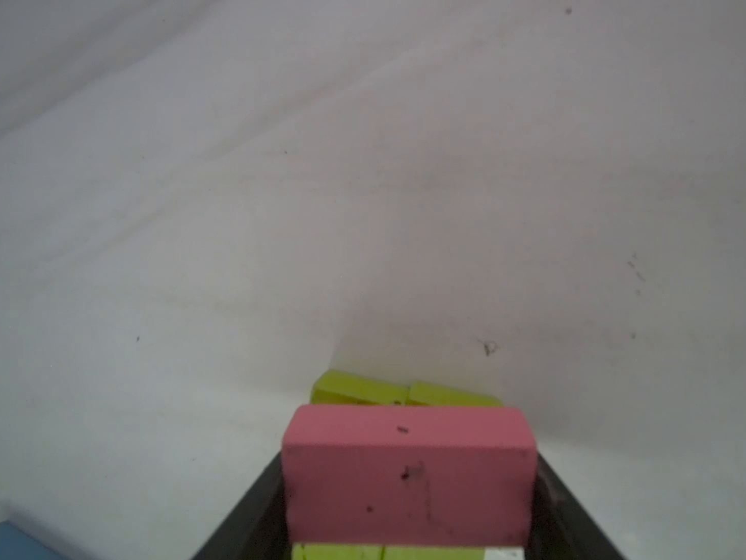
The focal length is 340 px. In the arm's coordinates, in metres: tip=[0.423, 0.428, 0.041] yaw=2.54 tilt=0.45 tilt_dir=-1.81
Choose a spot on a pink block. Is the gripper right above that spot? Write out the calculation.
Pink block: at (395, 475)
Spot straight below the gripper: (401, 468)
Offset right in the image ≈ 0.001 m
Offset up in the image ≈ 0.007 m (measured in the arm's xy plane; from this camera angle, the point appears below the landing spot)
Image right, in the arm's axes = (cos(yaw), sin(yaw)) = (cos(2.54), sin(2.54)) = (-0.824, 0.566)
Image up, in the arm's axes = (-sin(yaw), cos(yaw)) = (-0.566, -0.824)
Move = offset right × image right + offset up × image up = 0.001 × (-0.824, 0.566) + 0.007 × (-0.566, -0.824) = (-0.005, -0.005) m
Target = tip + move = (0.423, 0.428) + (-0.005, -0.005) = (0.418, 0.423) m
Distance to move = √((-0.005)² + (-0.005)²) = 0.007 m
Lined up (within 0.02 m)? 0.007 < 0.02, so yes
